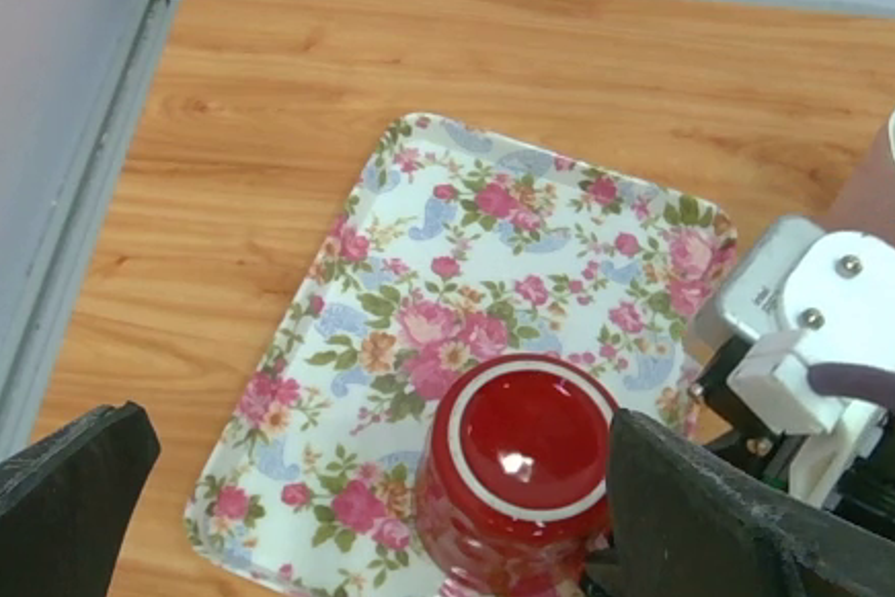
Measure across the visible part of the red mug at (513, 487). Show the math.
Actual size ≈ 10.8 cm
Edges: (506, 594), (522, 355)
Apparent size = sqrt((522 - 506)^2 + (594 - 355)^2) = 240 px
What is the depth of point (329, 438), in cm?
44.6
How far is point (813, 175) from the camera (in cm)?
54.5
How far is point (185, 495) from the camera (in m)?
0.433
